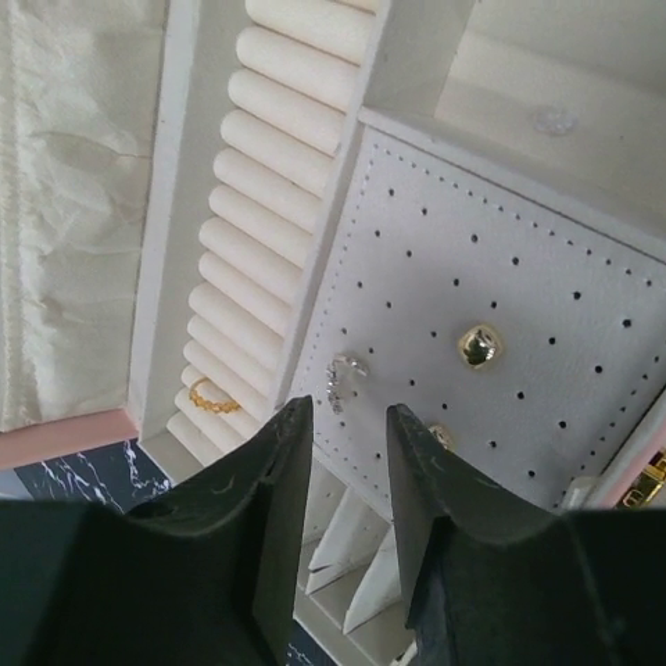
Locate a gold stud and estimate the distance from the camera (m).

479,346, 0.137 metres

